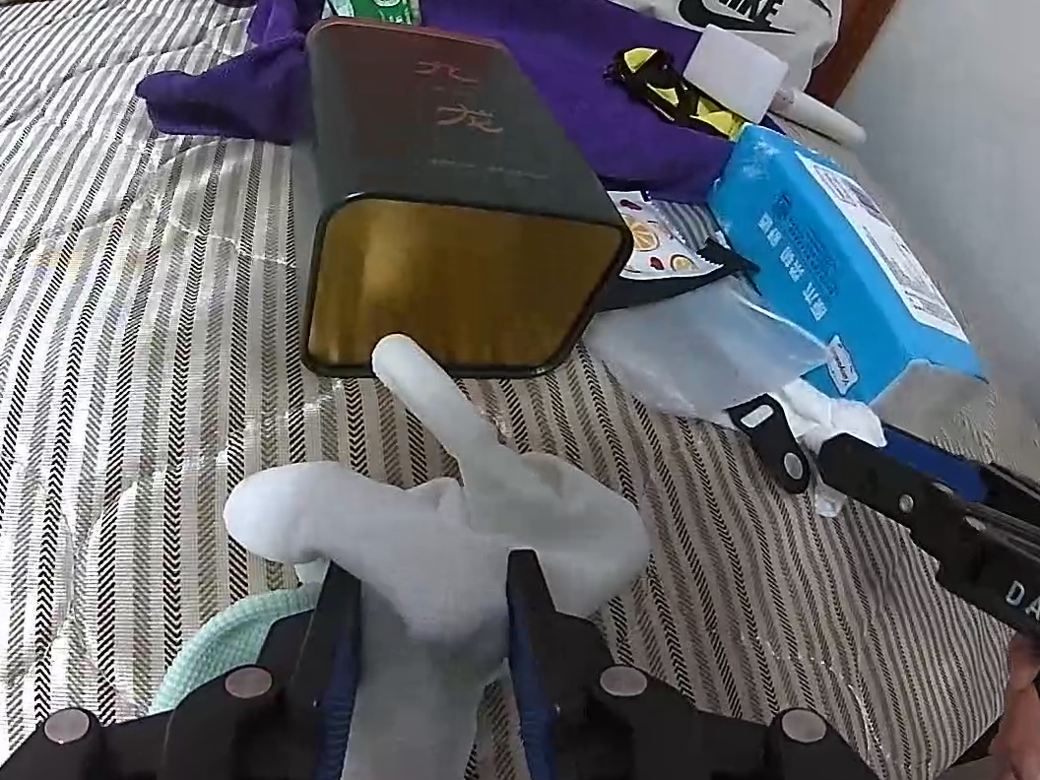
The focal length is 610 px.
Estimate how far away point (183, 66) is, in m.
0.254
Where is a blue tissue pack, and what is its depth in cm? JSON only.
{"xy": [837, 263], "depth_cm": 20.4}
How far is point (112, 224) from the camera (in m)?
0.183
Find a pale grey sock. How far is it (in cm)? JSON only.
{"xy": [443, 549], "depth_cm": 11.7}
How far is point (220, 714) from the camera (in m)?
0.068
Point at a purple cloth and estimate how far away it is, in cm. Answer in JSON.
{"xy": [542, 56], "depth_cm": 35.4}
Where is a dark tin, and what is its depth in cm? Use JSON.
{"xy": [458, 194], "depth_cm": 12.7}
